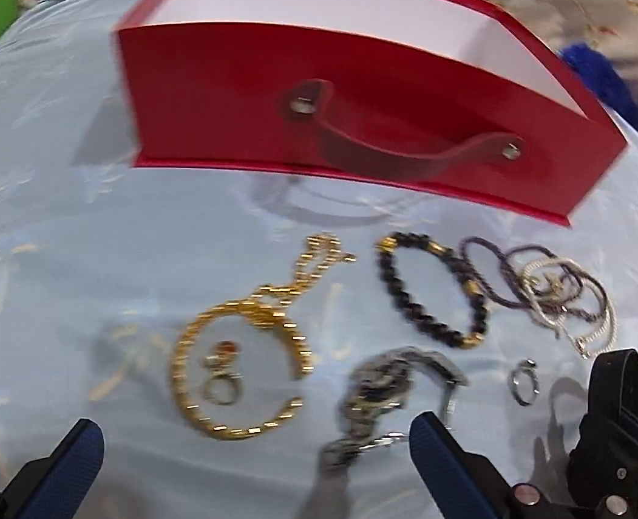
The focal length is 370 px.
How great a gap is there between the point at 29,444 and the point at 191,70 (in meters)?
0.192

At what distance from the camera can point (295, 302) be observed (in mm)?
173

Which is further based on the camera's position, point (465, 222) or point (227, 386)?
point (465, 222)

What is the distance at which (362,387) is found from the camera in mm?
150

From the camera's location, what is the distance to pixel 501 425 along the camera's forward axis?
157 millimetres

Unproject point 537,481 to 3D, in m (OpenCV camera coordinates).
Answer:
(0.120, 0.105, 0.144)

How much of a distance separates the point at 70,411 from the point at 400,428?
0.145m

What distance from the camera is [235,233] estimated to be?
18.9 cm

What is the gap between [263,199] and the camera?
20.5cm

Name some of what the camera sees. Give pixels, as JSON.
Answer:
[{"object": "gold chain", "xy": [193, 352]}, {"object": "small gold ring", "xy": [221, 388]}]

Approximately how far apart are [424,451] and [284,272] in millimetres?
108

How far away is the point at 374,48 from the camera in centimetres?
15.7

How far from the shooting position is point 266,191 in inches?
8.24

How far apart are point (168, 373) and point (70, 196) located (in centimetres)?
13.0

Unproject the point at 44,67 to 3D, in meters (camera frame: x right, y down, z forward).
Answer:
(-0.270, -0.217, 0.275)

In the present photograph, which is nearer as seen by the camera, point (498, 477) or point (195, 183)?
point (498, 477)

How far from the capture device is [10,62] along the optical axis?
28.1 cm

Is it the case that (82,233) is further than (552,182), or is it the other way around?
(552,182)
